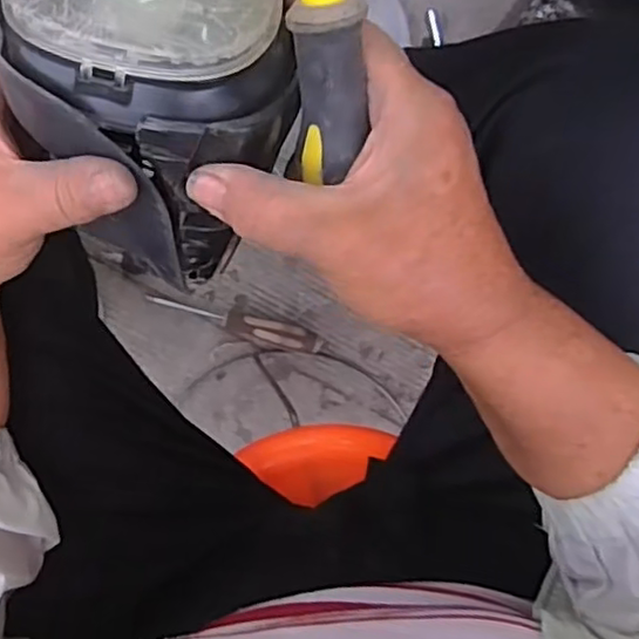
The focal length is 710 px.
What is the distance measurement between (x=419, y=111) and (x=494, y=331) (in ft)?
0.272

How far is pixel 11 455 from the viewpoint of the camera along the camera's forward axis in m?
0.328

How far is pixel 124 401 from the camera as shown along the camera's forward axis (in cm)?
44.4

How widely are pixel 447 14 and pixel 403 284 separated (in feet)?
2.433

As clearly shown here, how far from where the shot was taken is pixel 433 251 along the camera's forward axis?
0.254m

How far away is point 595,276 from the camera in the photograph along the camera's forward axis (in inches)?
16.77

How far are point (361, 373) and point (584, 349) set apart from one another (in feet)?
1.973

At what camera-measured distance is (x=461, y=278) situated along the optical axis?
0.850 ft

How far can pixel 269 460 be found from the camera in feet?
1.877

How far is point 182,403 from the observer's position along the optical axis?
2.760 ft

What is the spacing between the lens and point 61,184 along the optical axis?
24.3 centimetres

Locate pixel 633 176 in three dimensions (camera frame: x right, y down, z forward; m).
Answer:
(0.170, -0.080, 0.421)

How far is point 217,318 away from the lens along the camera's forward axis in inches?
33.51

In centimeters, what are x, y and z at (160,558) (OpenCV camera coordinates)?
(-9.4, 13.8, 40.1)

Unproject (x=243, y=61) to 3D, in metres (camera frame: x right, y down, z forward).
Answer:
(-0.028, -0.088, 0.242)

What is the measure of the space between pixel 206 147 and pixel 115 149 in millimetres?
32
